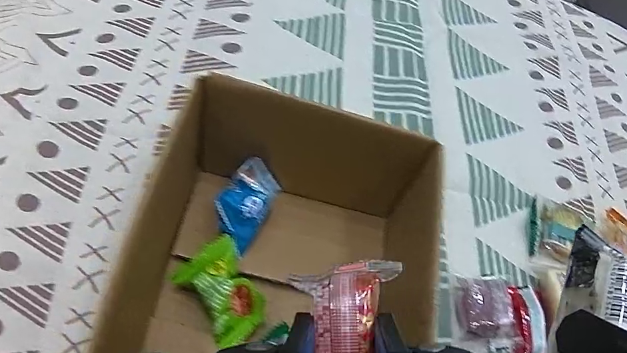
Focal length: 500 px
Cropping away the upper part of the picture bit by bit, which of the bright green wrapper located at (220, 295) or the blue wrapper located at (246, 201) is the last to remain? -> the bright green wrapper
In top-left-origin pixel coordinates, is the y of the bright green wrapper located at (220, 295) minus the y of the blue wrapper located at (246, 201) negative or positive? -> positive
